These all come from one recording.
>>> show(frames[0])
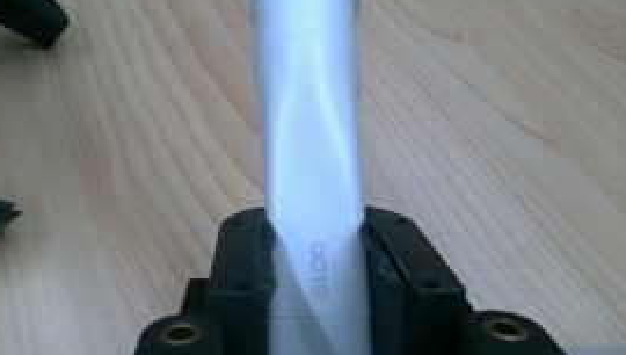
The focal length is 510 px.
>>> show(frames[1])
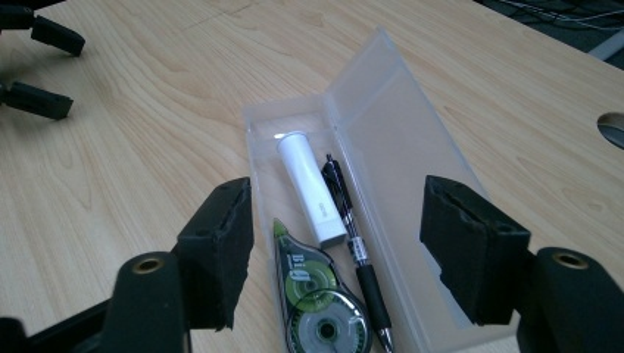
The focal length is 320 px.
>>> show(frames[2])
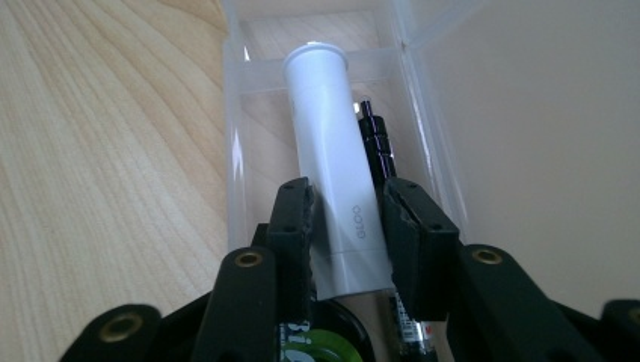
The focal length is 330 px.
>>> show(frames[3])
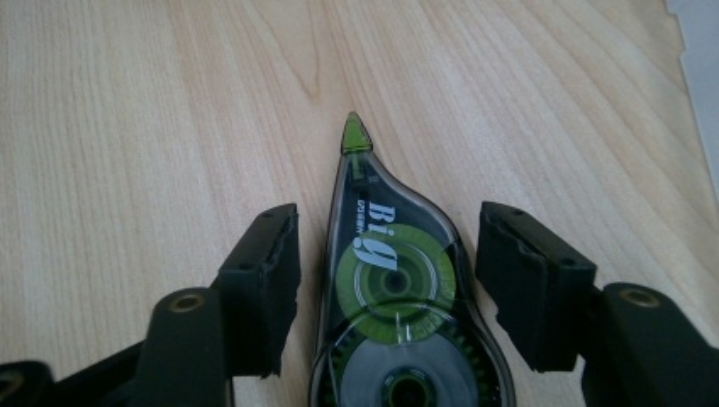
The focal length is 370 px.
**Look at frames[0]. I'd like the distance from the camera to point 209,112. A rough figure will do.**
Somewhere near 213 mm.

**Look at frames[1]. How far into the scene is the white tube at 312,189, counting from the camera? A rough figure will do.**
Close to 225 mm.

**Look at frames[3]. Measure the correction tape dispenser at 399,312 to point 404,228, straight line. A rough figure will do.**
Close to 22 mm.

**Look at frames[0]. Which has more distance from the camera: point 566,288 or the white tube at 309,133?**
That would be point 566,288.

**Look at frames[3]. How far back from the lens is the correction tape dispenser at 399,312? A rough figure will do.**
The correction tape dispenser at 399,312 sits about 91 mm away.

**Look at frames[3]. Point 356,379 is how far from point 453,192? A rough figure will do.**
roughly 61 mm

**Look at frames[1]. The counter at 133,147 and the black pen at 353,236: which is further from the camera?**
the counter

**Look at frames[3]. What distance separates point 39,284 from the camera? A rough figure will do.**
Maybe 110 mm.

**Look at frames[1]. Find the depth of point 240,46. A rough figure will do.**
349 mm.

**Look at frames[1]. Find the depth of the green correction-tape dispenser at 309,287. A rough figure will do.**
Maybe 190 mm.

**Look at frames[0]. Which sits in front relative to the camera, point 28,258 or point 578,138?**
Closer: point 28,258

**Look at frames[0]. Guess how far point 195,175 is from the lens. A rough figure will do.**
197 mm, roughly.

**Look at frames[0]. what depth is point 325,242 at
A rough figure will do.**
96 mm or so.

